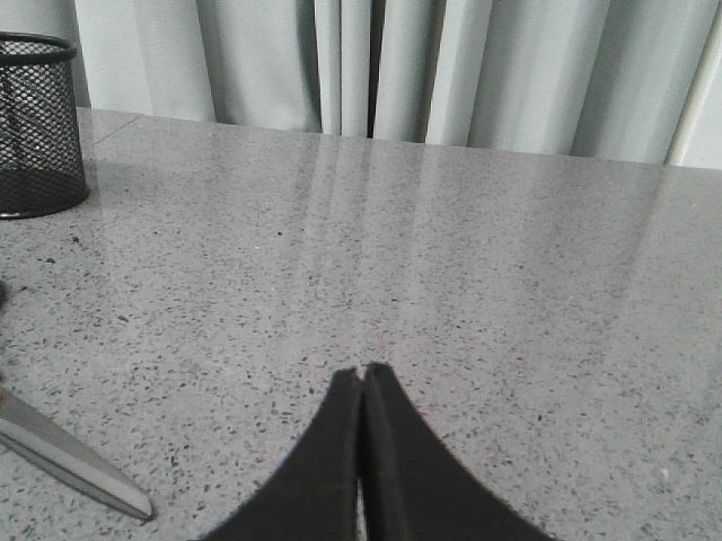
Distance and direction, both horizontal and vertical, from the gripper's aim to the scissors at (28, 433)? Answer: 116 mm left and 53 mm down
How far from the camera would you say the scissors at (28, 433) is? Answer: around 192 mm
